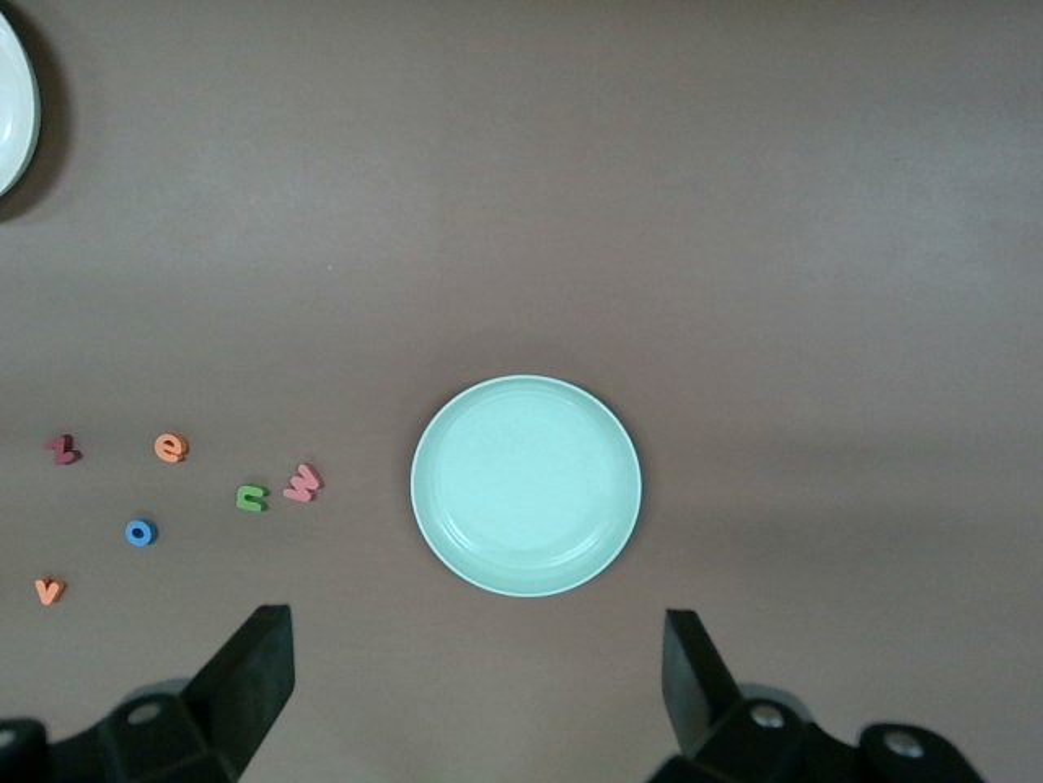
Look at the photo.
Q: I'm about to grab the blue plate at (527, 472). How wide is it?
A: 19.7 cm
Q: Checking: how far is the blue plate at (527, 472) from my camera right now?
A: 56.2 cm
